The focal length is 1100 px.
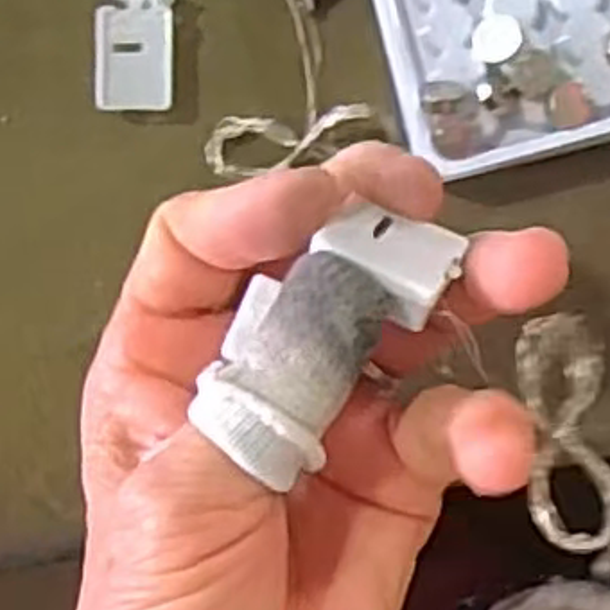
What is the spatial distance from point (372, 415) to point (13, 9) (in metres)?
0.16

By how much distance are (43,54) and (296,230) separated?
0.405 feet

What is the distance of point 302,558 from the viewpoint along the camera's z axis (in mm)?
228

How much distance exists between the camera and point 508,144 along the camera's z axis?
0.900 ft

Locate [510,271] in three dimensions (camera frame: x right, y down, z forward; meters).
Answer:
(0.038, -0.006, 0.204)

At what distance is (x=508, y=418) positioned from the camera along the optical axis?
0.661ft

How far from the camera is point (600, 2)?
0.27 m

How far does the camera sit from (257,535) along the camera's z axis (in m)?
0.21

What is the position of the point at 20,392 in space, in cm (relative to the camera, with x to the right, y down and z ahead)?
(-7.7, 2.4, 29.8)

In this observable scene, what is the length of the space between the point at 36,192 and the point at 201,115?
0.05 meters

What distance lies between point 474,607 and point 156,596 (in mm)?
177

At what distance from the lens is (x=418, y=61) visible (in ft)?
0.91

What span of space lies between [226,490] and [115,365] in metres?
0.05

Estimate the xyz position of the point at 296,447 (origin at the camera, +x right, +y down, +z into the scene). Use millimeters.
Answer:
(-2, 27, 205)

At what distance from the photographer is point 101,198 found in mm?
296

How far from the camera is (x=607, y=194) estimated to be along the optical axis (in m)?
0.29

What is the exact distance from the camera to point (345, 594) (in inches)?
8.73
